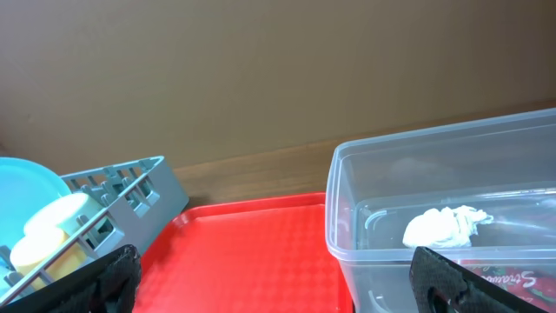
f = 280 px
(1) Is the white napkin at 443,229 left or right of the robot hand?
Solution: From what I can see, right.
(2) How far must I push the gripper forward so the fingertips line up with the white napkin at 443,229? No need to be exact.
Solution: 14 centimeters more.
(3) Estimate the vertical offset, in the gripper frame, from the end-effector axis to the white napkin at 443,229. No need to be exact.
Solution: Move 10 centimeters down.
